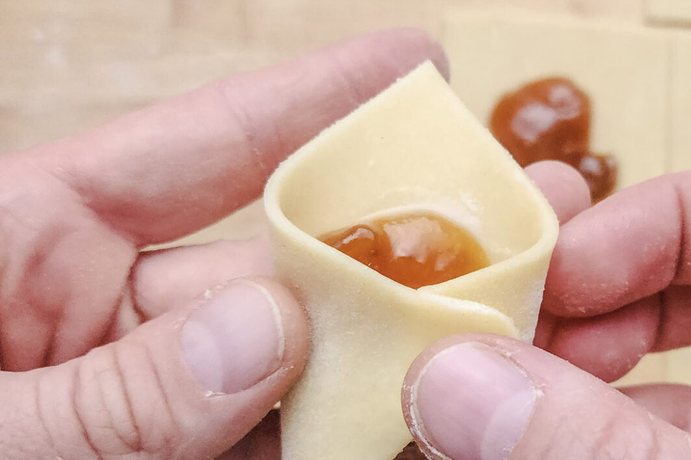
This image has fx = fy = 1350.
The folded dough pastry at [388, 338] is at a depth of 184 millimeters.
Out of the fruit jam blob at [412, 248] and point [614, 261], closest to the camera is the fruit jam blob at [412, 248].
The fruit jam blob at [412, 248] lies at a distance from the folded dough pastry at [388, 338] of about 14 millimeters.
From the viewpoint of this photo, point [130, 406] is 178 millimeters away.
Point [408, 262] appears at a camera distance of 188 millimeters.
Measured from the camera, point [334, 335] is 189 millimeters away.
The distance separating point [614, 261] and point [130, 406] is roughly 83 millimeters.
